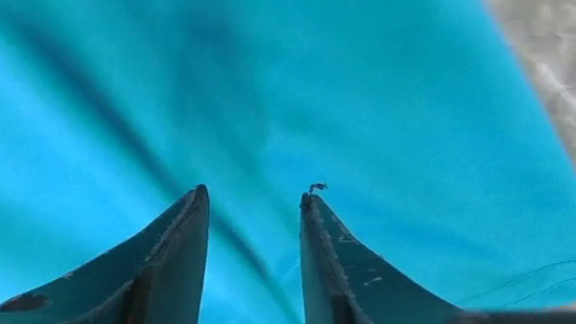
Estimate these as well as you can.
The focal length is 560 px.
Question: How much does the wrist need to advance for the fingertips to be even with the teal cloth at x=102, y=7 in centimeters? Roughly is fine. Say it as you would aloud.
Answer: six centimetres

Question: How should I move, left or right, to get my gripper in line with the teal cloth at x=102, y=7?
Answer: left

